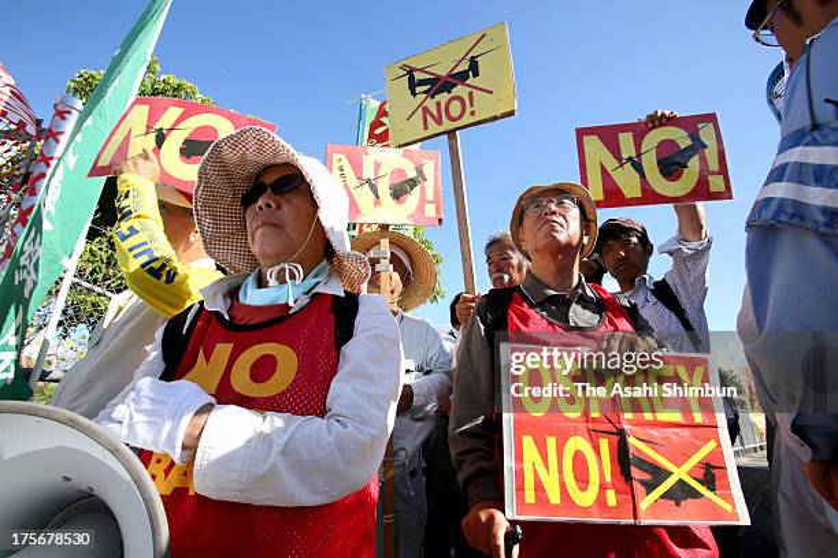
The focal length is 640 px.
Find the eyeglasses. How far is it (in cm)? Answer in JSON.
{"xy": [274, 188], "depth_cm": 132.4}
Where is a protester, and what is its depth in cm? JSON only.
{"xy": [529, 320], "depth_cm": 137.8}
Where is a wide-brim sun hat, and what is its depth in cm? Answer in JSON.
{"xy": [240, 178], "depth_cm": 144.5}
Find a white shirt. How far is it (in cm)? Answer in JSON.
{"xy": [295, 438], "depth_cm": 96.9}
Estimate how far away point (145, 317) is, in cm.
142.2
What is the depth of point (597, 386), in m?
1.25
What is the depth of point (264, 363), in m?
1.10
